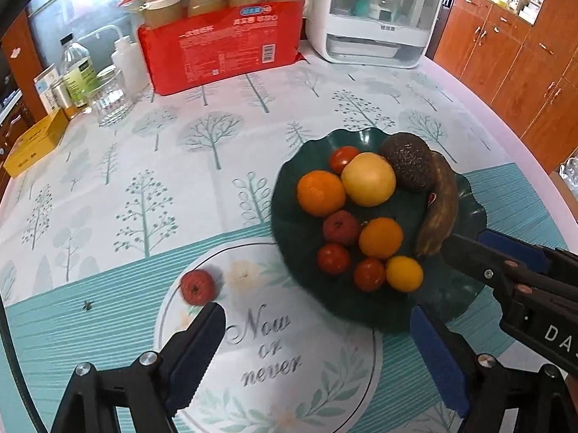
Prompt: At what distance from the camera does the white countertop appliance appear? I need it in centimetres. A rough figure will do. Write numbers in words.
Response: thirty-five centimetres

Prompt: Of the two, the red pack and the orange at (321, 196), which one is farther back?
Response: the red pack

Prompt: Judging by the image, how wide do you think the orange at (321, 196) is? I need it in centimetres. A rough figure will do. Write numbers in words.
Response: four centimetres

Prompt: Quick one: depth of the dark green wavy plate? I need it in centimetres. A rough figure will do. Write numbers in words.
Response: twenty-one centimetres

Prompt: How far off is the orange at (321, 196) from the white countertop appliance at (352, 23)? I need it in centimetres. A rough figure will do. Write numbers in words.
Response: thirty-eight centimetres

